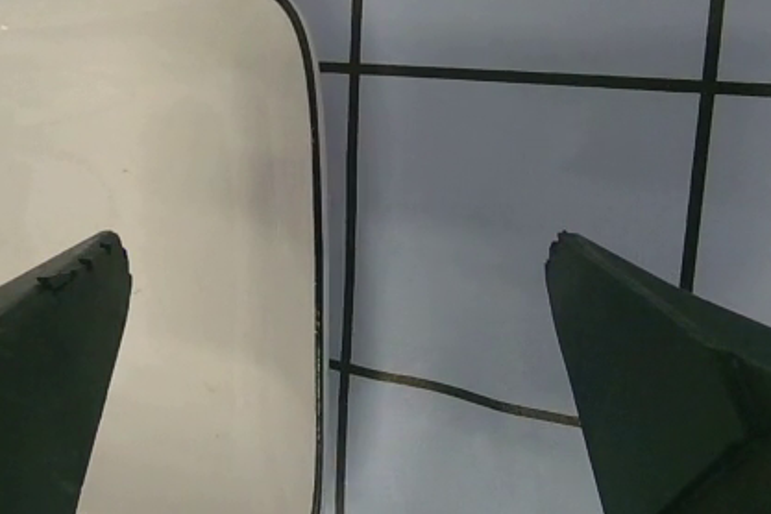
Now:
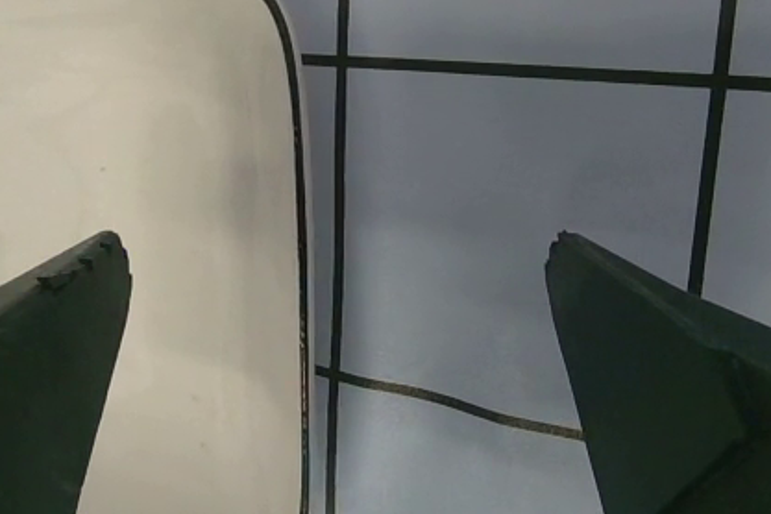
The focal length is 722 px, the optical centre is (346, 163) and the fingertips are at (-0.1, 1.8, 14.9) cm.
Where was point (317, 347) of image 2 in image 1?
[331, 338]
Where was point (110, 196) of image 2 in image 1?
[131, 197]
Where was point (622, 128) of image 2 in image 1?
[617, 131]
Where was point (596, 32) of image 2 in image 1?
[593, 41]
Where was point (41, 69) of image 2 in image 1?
[68, 75]
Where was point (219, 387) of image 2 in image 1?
[235, 377]
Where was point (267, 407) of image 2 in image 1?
[282, 396]
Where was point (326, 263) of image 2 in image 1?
[339, 259]
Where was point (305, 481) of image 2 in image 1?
[319, 468]
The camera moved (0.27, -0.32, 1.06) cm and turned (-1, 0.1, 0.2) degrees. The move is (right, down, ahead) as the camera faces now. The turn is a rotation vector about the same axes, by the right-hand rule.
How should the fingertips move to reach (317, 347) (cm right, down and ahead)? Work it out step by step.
In image 1: (331, 338)
Lens distortion: small
With the camera's turn undone = (331, 338) rotated by (1, -0.1, -0.2) degrees = (330, 325)
Parallax in y = 325 - 347 = -22 px
Pixels from centre = 325 - 163 = 162 px
Depth = (focal length * move down - pixels from centre * move ahead) / parallax = (722 * (-0.32) - 162 * 1.06) / (-22) = (-231.04 - 171.72) / (-22) = -402.76 / (-22) = 18.3 cm
Right of the camera = (x - centre x) * depth / focal length = (317 - 346) * 18.3 / 722 = -0.7 cm
Down from the camera = (y - centre y) * depth / focal length = (347 - 163) * 18.3 / 722 = 4.7 cm
Offset = (right, down, depth) - fingertips = (-0.7, 4.7, 18.3) - (-0.1, 1.8, 14.9) = (-0.6, 2.9, 3.4) cm
Is that point where the fingertips would close? no
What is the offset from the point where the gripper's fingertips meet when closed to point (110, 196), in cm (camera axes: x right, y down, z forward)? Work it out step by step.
In image 1: (131, 197)
Lens distortion: small
With the camera's turn undone = (131, 197) rotated by (1, -0.1, -0.2) degrees = (130, 185)
Parallax in x = 130 - 110 = 20 px
Pixels from centre = 130 - 346 = -216 px
Depth = (focal length * move right - pixels from centre * move ahead) / parallax = (722 * 0.27 - (-216) * 1.06) / 20 = (194.94 - (-228.96)) / 20 = 423.9 / 20 = 21.2 cm
Right of the camera = (x - centre x) * depth / focal length = (110 - 346) * 21.2 / 722 = -6.9 cm
Down from the camera = (y - centre y) * depth / focal length = (196 - 163) * 21.2 / 722 = 1.0 cm
Offset = (right, down, depth) - fingertips = (-6.9, 1.0, 21.2) - (-0.1, 1.8, 14.9) = (-6.8, -0.8, 6.3) cm
Is that point where the fingertips would close? no
